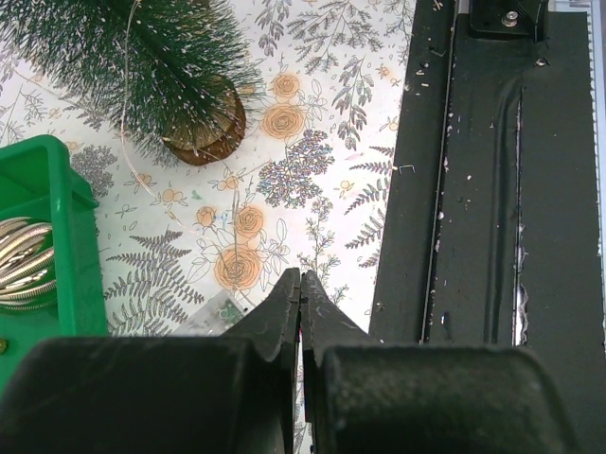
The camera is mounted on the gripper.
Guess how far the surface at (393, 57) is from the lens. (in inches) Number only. 14.4
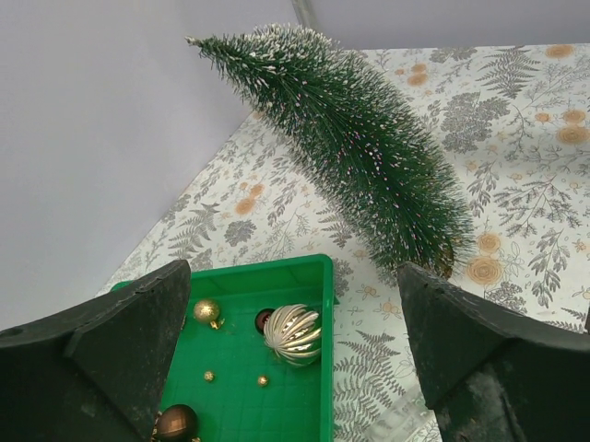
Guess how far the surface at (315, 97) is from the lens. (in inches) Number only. 9.0
